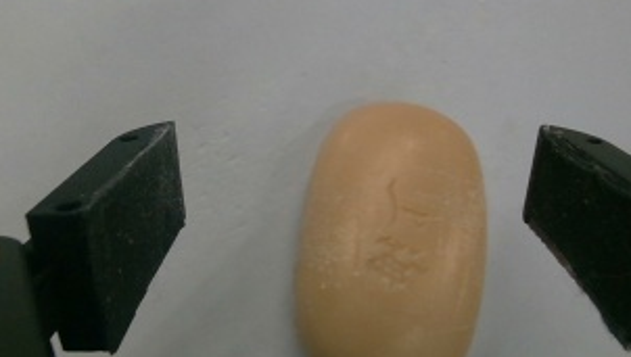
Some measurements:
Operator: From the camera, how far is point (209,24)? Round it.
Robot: 7 inches.
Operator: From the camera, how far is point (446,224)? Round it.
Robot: 5 inches.
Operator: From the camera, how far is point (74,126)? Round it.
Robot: 7 inches.
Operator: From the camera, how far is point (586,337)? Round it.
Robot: 6 inches.
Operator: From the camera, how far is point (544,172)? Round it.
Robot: 4 inches.
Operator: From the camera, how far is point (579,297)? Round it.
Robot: 6 inches.
